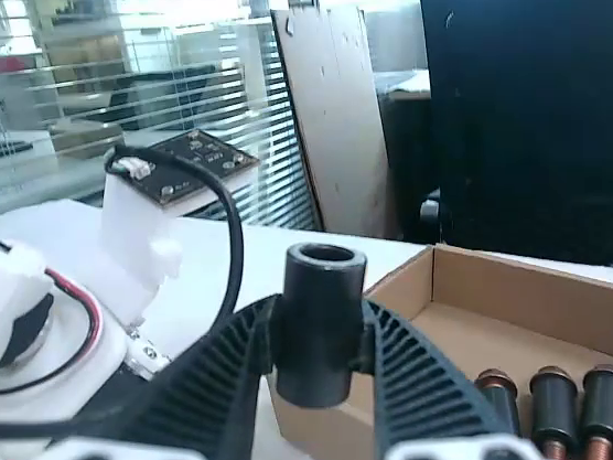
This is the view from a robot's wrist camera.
Can you see whether the point at x=388, y=372 or the point at x=486, y=333 is farther from the camera?
The point at x=486, y=333
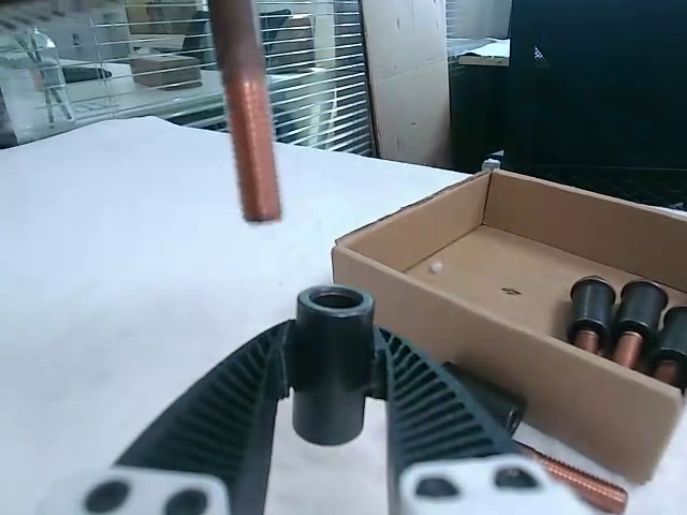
Can you see whether the sleeve seen at x=334, y=361 or the point at x=167, y=489 is farther from the camera?
The sleeve seen at x=334, y=361
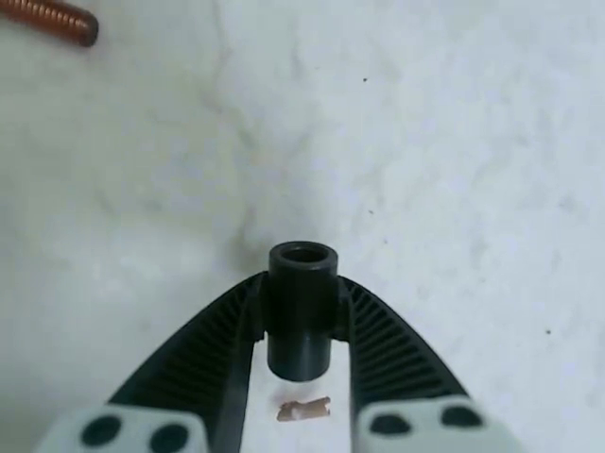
Can you see whether the point at x=556, y=193 or the held sleeve seen at x=303, y=320 is farther from the camera?
The point at x=556, y=193
